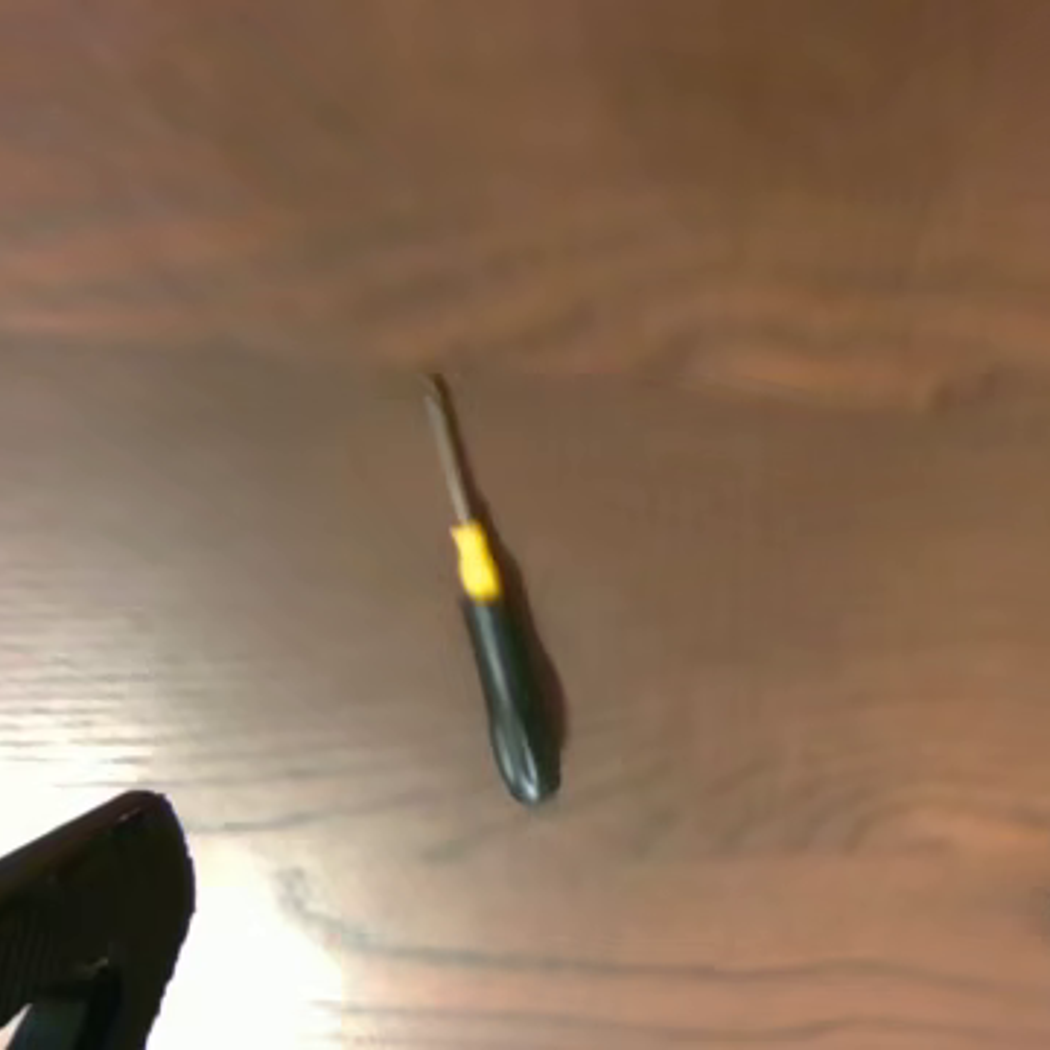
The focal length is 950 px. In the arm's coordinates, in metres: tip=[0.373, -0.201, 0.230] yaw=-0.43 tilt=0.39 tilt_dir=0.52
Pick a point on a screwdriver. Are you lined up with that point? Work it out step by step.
Screwdriver: pixel (508, 681)
Spot straight below the gripper: (454, 550)
Error right in the picture ≈ 0.017 m
Error up in the picture ≈ -0.044 m
Picture right, in the arm's axes = (cos(yaw), sin(yaw)) = (cos(-0.43), sin(-0.43)) = (0.909, -0.417)
Picture up, in the arm's axes = (-sin(yaw), cos(yaw)) = (0.417, 0.909)
Move = error right · picture right + error up · picture up = 0.017 · (0.909, -0.417) + (-0.044) · (0.417, 0.909) = (-0.003, -0.047) m
New position = tip + move = (0.373, -0.201) + (-0.003, -0.047) = (0.370, -0.248) m
Length of the move = √((-0.003)² + (-0.047)²) = 0.047 m
Lined up (within 0.02 m)? 0.047 ≥ 0.02, so no
